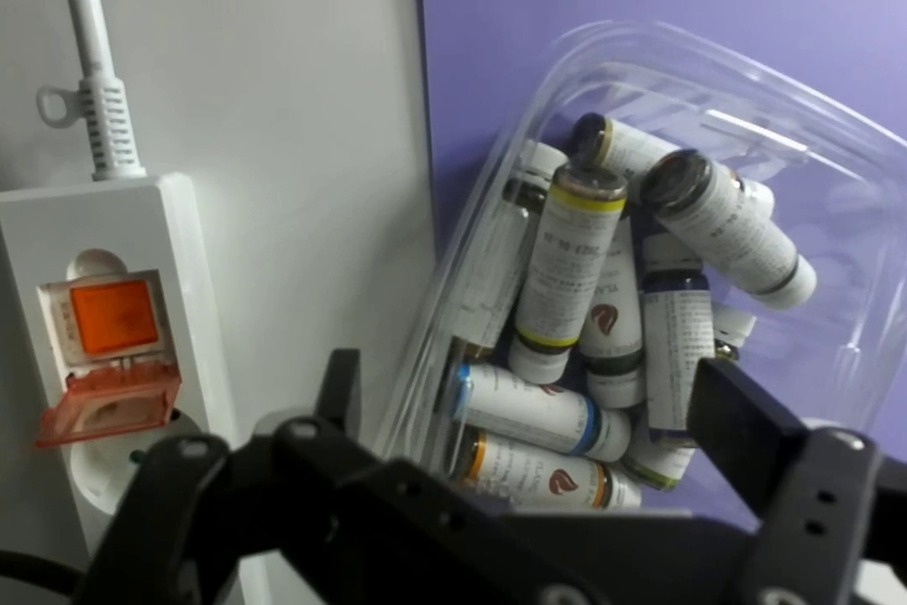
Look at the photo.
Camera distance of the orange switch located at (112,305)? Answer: 0.182 meters.
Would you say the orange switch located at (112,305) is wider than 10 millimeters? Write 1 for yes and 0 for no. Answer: 1
